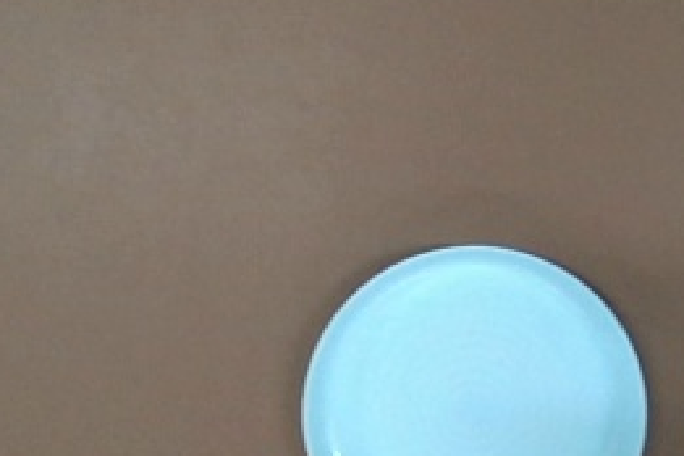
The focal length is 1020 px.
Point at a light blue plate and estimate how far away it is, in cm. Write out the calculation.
Pixel: (473, 415)
Opposite edges: (305, 414), (646, 414)
Span in the image = 646 - 305 = 341 px
Real span ≈ 18.6 cm
Distance from the camera = focal length × real span / span in the image = 1020 × 18.6 / 341 = 55.6 cm
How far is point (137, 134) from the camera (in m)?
0.565
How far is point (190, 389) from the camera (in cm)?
57.9
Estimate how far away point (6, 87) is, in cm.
56.6
